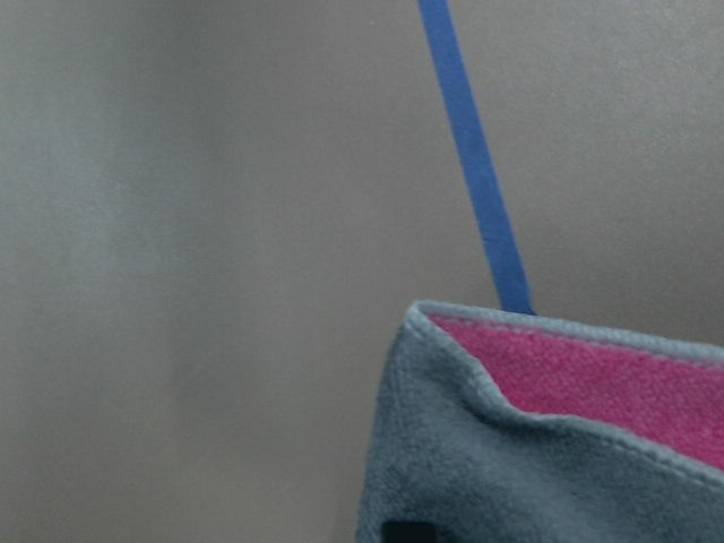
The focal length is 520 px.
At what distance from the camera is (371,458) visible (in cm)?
16.7

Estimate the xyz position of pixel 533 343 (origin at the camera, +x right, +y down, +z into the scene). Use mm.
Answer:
(51, 22, 157)

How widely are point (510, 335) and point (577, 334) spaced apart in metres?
0.019

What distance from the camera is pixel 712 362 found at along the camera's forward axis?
143 mm

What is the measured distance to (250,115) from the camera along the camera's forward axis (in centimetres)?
22.0

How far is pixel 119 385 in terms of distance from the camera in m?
0.223

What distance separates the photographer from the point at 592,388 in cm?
15.0

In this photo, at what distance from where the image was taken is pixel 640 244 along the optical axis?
6.39 inches

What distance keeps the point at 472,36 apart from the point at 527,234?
0.077 meters

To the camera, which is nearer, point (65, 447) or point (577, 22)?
point (577, 22)

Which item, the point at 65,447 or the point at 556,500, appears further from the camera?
the point at 65,447

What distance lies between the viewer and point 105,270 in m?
0.235

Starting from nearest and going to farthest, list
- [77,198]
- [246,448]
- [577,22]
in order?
[577,22] < [246,448] < [77,198]

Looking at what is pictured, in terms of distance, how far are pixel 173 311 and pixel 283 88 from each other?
104 millimetres

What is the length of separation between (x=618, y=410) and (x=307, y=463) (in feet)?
0.348

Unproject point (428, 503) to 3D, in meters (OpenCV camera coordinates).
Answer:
(0.019, 0.069, 0.154)

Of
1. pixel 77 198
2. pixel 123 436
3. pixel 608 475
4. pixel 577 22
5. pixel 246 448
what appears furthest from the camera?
pixel 77 198

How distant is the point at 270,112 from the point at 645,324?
159 millimetres

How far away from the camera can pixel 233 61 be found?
22.7cm

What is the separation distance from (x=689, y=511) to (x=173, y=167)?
22.1 cm

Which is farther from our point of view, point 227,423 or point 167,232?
point 167,232

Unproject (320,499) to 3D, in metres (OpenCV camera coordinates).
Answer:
(-0.015, 0.082, 0.186)

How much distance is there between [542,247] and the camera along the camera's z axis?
172 millimetres
